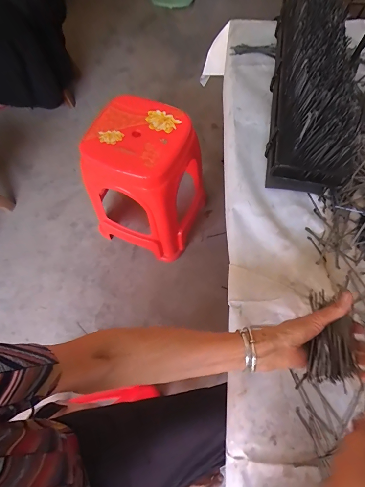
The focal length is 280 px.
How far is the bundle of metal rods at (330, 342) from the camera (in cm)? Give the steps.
Opposite edges: (321, 291), (321, 382)
Physical span ≈ 12.9 cm
Span in pixels = 382 - 291 = 91 px
Distance = focal length * physical span / span in pixels = 280 * 12.9 / 91 = 39.7 cm
